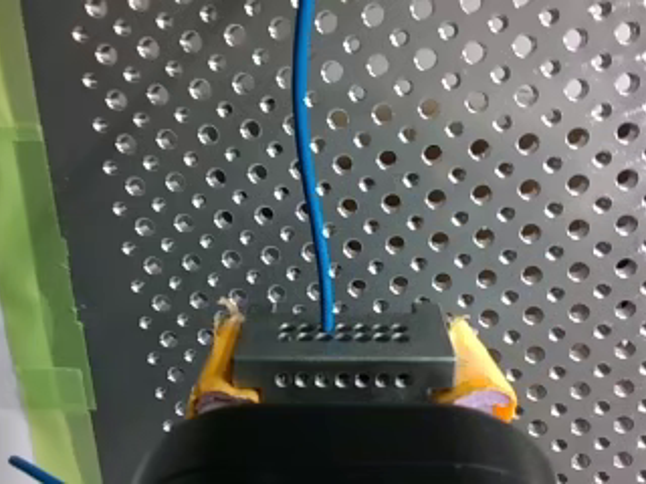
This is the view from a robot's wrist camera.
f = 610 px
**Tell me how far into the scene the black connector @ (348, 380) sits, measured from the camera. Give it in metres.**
0.111

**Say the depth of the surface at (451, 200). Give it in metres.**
0.273

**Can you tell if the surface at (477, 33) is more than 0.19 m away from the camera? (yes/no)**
Yes

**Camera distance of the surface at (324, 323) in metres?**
0.119

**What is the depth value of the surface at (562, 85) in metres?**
0.254

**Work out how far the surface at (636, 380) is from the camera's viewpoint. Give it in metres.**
0.284

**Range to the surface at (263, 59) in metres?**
0.270

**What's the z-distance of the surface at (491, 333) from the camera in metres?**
0.288

